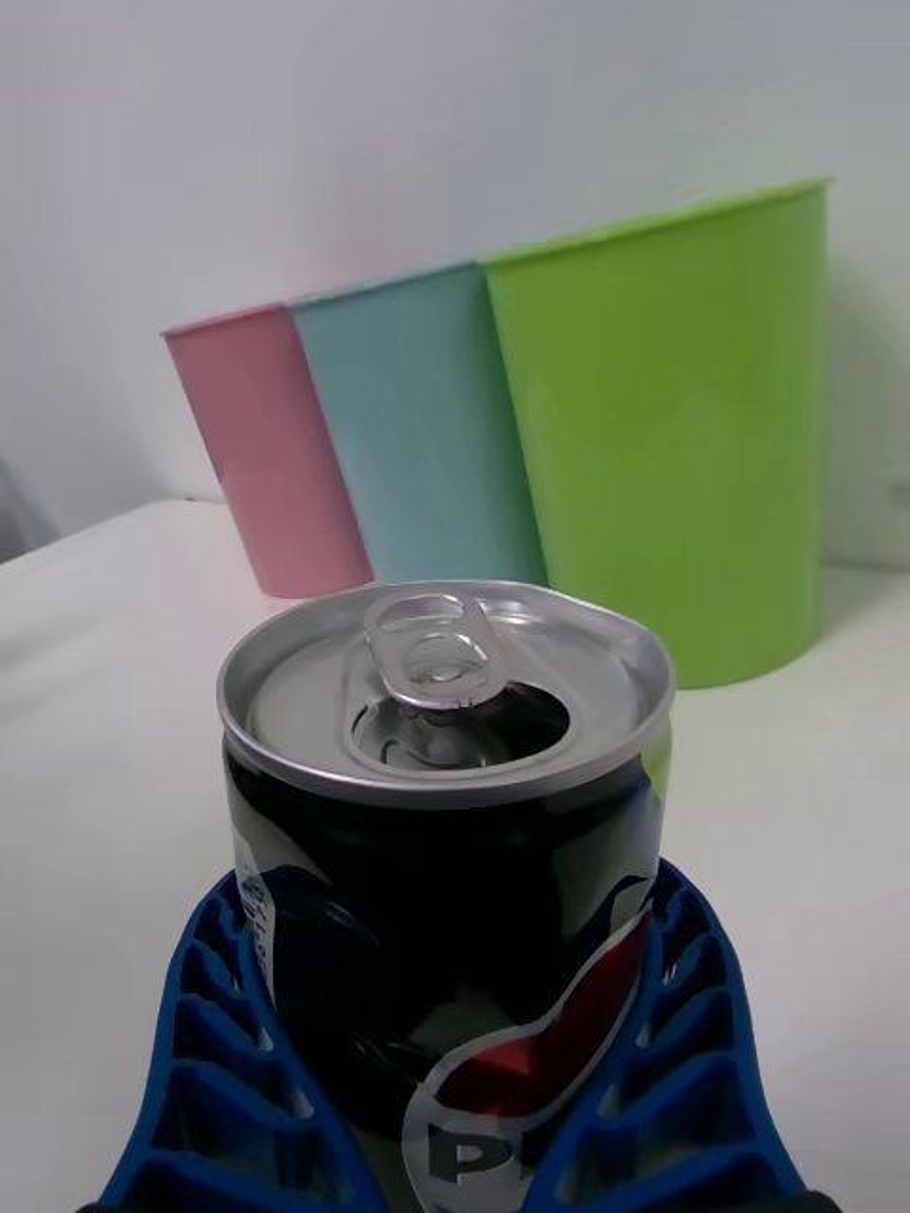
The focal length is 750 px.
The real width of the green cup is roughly 5.5 inches.
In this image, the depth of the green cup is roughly 12.7 inches.
